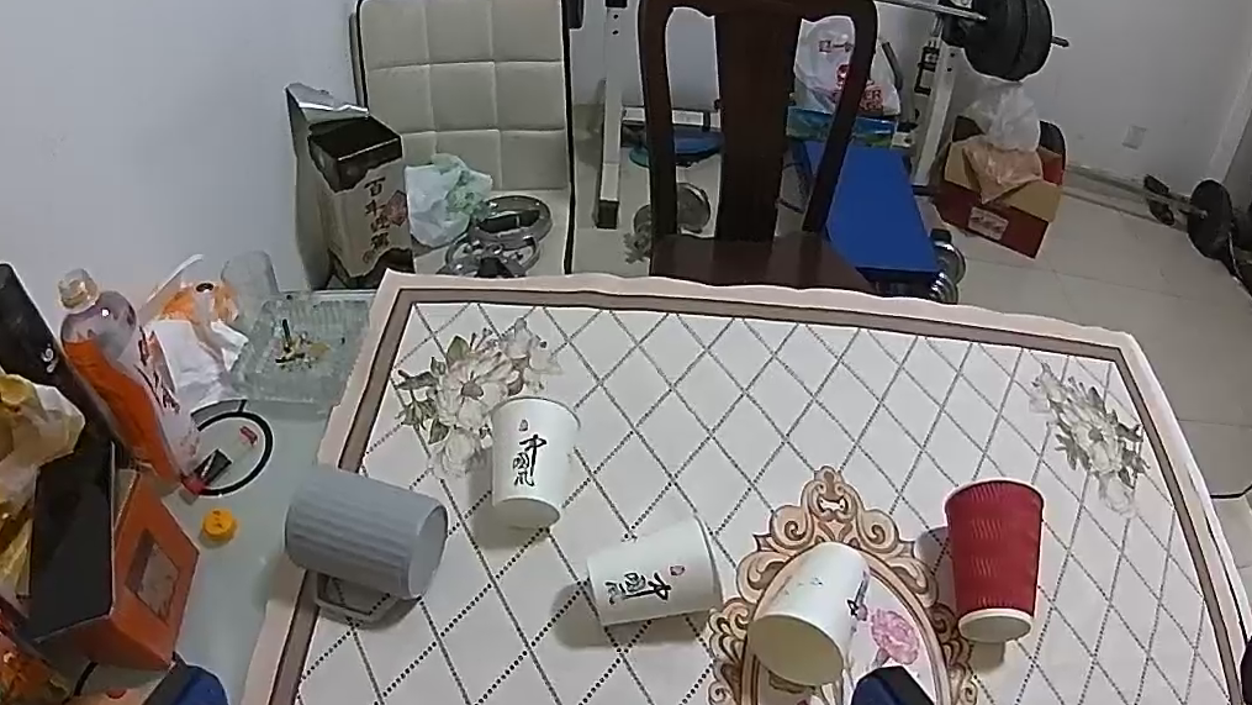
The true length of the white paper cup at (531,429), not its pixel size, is 10.2 centimeters.
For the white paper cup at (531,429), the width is 5.9 centimeters.
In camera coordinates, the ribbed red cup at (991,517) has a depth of 49.9 centimeters.
